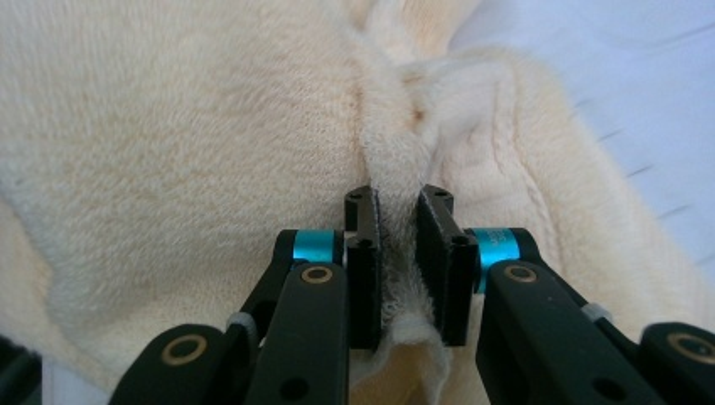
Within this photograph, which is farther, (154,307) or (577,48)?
(577,48)

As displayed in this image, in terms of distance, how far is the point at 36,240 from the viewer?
0.357ft

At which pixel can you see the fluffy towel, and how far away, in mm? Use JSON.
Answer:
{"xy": [397, 253], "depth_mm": 110}

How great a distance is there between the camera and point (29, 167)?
0.112m

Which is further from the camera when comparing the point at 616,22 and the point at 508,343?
the point at 616,22

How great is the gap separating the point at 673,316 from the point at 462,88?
0.326 ft

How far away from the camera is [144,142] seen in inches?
4.84

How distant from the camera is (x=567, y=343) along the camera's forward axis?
5.2cm

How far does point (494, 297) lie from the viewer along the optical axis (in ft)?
0.218

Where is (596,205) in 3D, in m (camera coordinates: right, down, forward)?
(0.082, 0.001, 0.124)

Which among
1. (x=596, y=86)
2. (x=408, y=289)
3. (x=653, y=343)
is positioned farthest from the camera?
(x=596, y=86)

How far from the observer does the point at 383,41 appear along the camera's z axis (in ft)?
0.540

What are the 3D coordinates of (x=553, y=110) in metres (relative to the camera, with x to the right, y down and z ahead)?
(0.083, -0.039, 0.154)

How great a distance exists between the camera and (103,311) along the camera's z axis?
105 millimetres

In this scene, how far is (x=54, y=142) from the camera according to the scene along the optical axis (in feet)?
0.384

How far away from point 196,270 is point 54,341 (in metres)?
0.042

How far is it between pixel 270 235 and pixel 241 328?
0.060 m

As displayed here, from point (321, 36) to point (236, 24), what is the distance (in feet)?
0.104
